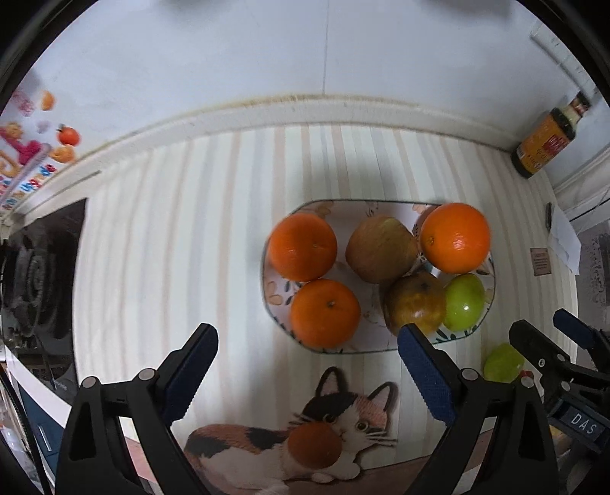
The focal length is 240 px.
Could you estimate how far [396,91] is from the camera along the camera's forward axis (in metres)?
0.246

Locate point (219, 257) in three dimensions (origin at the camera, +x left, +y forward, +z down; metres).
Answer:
(0.100, 0.257, -0.002)

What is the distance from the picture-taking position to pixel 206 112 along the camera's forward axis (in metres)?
0.263

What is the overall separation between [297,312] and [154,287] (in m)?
0.192

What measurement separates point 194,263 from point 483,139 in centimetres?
50.8

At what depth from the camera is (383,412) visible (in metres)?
0.212

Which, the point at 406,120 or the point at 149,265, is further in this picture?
the point at 406,120

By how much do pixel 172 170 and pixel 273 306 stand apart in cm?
25.4

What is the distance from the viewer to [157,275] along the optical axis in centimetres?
25.1

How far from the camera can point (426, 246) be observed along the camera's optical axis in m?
0.211

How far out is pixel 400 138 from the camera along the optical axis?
0.975 ft

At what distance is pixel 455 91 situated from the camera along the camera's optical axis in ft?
0.730

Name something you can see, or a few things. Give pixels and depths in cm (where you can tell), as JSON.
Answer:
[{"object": "small orange-brown fruit", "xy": [315, 446], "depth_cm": 16.6}, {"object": "green apple", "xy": [464, 301], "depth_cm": 18.4}, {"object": "stove burner", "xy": [38, 274]}, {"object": "flowered plate", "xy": [267, 305], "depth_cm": 21.4}, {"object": "largest orange", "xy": [456, 238], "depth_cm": 18.4}, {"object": "loose green fruit", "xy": [503, 362]}]

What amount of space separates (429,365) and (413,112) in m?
0.342

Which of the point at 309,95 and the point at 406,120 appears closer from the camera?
the point at 309,95

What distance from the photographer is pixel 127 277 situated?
9.86 inches

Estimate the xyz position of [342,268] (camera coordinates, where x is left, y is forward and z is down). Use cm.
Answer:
(-3.8, 24.5, 1.1)

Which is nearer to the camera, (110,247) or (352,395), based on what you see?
(352,395)
